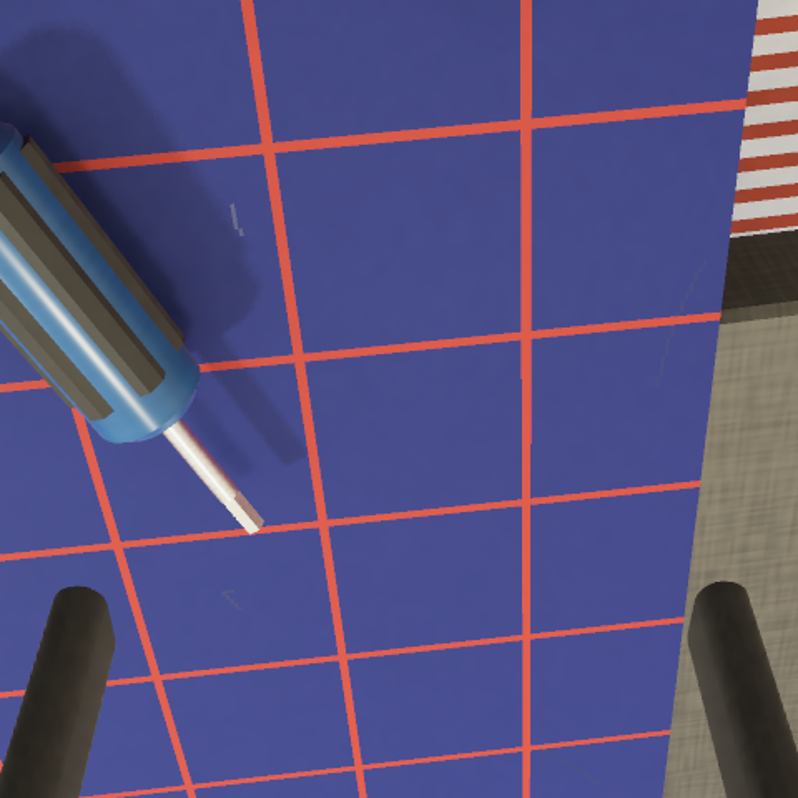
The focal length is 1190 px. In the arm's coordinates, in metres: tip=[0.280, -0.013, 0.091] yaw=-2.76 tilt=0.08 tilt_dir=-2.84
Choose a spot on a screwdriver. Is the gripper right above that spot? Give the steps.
Screwdriver: at (59, 290)
Going straight down, the gripper lands at: (358, 217)
Error right in the picture ≈ -0.048 m
Error up in the picture ≈ 0.002 m
Picture right, in the arm's axes = (cos(yaw), sin(yaw)) = (cos(-2.76), sin(-2.76)) = (-0.928, -0.372)
Picture up, in the arm's axes = (-sin(yaw), cos(yaw)) = (0.372, -0.928)
Move = error right · picture right + error up · picture up = -0.048 · (-0.928, -0.372) + 0.002 · (0.372, -0.928) = (0.045, 0.016) m
New position = tip + move = (0.280, -0.013) + (0.045, 0.016) = (0.325, 0.003) m
Distance to move = √(0.045² + 0.016²) = 0.048 m
Lined up (within 0.02 m)? 0.048 ≥ 0.02, so no
